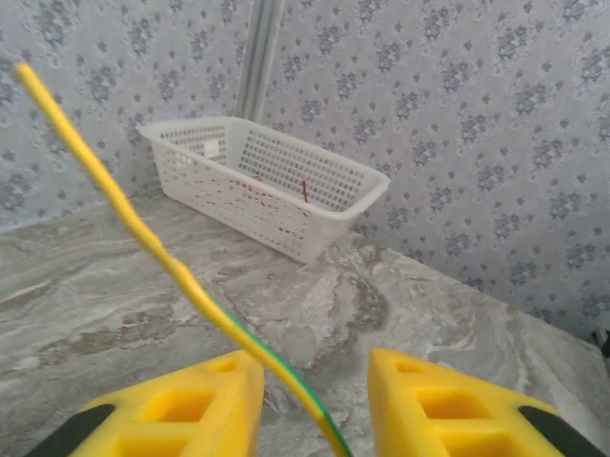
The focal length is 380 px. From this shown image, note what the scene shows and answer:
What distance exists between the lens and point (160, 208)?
0.570m

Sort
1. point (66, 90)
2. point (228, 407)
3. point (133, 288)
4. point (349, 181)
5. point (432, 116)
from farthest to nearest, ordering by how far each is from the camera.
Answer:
point (349, 181)
point (432, 116)
point (66, 90)
point (133, 288)
point (228, 407)

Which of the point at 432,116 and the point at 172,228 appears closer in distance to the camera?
the point at 172,228

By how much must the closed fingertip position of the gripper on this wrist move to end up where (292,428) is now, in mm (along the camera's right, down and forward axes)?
(-16, 132, 217)

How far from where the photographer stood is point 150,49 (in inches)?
20.76

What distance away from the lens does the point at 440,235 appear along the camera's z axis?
2.223ft

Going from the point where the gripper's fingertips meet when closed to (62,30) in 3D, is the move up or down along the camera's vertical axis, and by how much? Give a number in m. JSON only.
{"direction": "up", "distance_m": 0.260}

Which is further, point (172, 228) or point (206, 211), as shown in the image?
point (206, 211)

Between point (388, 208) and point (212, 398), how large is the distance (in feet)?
2.183

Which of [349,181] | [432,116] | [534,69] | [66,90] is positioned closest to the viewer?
[66,90]

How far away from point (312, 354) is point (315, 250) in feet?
0.522

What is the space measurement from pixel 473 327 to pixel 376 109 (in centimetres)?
39.5

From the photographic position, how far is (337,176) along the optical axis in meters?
0.683

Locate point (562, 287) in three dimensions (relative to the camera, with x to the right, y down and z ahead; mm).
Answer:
(417, 96, 610)

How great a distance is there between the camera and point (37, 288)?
14.53 inches

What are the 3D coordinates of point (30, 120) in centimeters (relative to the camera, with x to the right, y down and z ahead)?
(-32.4, -12.6, 42.9)

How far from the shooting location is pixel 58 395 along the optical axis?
284mm

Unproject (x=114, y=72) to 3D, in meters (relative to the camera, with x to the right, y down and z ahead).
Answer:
(-0.260, -0.209, 0.495)

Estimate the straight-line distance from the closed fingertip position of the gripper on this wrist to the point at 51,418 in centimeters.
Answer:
27.7

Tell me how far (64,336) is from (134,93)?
0.359 meters

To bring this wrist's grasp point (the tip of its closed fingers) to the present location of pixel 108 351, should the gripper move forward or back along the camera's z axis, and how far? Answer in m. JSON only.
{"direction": "forward", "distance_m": 0.236}

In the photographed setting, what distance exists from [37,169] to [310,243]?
0.353 m

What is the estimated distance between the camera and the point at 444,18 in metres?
0.575

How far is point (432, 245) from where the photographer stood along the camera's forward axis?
2.266 ft

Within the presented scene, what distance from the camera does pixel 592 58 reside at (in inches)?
20.03

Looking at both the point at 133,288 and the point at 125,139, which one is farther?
the point at 125,139

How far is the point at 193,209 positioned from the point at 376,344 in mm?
349
